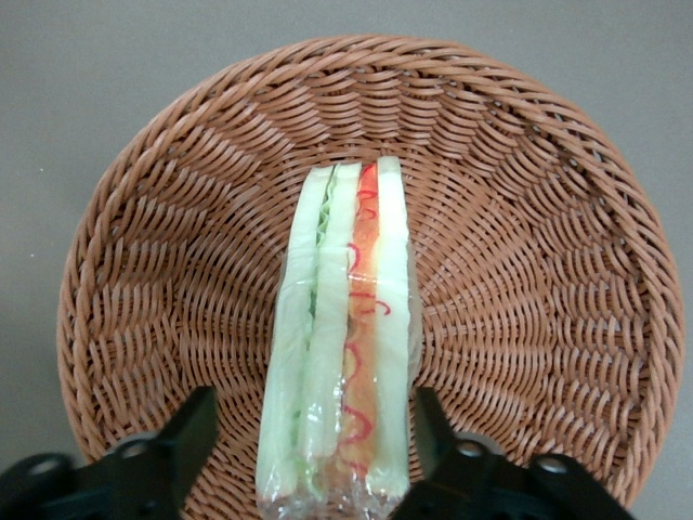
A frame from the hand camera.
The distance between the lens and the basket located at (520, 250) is twenty-three centimetres.
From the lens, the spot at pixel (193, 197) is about twenty-one centimetres away.
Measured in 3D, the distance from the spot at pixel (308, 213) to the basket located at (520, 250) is twelve centimetres.
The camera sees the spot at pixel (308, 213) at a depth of nineteen centimetres.
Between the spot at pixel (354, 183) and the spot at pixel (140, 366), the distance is fifteen centimetres.
